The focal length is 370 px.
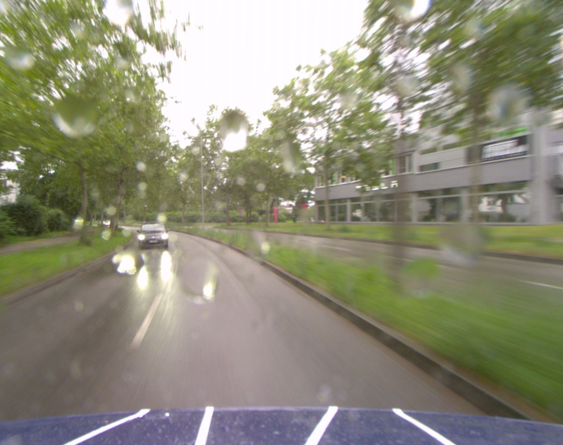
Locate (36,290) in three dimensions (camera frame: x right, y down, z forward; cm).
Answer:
(-596, 165, 783)

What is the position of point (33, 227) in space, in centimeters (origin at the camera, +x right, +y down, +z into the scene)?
(-2086, 43, 2700)

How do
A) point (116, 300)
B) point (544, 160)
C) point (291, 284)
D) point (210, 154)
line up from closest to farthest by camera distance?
point (116, 300)
point (291, 284)
point (544, 160)
point (210, 154)

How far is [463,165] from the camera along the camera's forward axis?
1281 inches

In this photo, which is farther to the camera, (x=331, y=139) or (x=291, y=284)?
(x=331, y=139)

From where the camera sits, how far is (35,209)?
27267mm

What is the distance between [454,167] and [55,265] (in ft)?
102

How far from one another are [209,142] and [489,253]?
48978 millimetres

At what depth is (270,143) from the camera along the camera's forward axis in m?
28.8

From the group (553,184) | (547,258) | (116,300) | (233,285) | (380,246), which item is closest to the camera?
(116,300)

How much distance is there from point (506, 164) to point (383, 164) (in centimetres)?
834

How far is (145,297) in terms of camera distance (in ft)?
25.8

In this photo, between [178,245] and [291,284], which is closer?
[291,284]

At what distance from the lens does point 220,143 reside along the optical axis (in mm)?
58206

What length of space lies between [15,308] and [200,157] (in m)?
48.5

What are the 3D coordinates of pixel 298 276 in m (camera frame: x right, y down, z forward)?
(0.27, 1.20, 8.39)

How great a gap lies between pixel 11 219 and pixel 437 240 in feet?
92.5

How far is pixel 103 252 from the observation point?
15.9 metres

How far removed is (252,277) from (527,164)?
972 inches

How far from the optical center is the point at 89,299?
7.59m

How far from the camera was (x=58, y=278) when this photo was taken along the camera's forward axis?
376 inches

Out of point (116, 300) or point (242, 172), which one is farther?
point (242, 172)

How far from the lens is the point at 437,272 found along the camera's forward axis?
1157 cm
